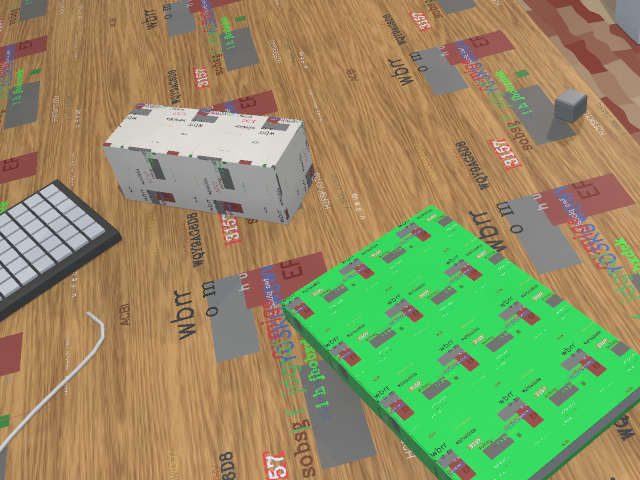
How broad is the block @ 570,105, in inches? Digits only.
1.3

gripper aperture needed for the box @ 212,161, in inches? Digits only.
3.9

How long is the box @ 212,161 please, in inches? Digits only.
8.3

